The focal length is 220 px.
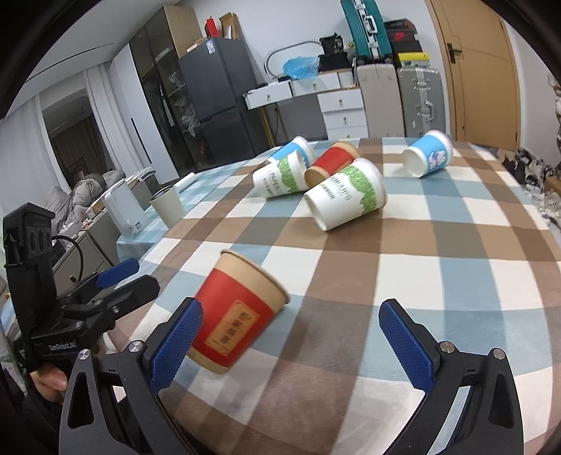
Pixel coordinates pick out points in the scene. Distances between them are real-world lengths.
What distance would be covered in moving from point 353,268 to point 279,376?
0.422 feet

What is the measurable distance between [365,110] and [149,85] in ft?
10.64

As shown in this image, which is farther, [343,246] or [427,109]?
[427,109]

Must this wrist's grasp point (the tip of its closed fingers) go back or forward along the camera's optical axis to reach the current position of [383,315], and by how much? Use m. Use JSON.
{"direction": "back", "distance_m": 0.024}

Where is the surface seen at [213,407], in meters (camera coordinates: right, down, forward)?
(-0.064, 0.139, 0.132)

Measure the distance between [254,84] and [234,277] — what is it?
2699mm

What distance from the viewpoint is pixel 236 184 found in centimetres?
51.2

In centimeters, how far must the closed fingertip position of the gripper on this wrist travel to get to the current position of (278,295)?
3.7

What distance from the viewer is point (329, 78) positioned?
1384 millimetres

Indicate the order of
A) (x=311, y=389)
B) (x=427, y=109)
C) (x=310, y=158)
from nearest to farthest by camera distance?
(x=311, y=389), (x=310, y=158), (x=427, y=109)

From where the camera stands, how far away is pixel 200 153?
274.3 centimetres

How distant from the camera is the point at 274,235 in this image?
299mm

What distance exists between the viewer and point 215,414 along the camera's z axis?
0.415 feet

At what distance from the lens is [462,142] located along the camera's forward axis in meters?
0.43

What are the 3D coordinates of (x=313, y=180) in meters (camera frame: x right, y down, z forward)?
(0.037, -0.098, 0.331)

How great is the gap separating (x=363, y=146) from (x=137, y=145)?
14.351ft

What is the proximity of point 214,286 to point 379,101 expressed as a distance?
181.9cm

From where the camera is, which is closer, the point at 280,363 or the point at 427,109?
the point at 280,363

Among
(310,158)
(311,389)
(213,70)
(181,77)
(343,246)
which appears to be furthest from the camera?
(181,77)

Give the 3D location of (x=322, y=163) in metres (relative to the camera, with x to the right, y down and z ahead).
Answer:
(0.050, -0.123, 0.321)

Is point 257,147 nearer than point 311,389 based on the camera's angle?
No

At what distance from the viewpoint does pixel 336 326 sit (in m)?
0.17

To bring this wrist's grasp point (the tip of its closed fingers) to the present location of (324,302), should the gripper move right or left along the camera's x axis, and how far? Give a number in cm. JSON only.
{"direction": "right", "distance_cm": 3.0}

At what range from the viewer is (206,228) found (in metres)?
0.37

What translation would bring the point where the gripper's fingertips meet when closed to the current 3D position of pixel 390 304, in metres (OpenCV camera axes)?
(0.051, -0.004, -0.029)

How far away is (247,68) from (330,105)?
127.2 cm

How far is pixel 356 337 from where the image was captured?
0.16 metres
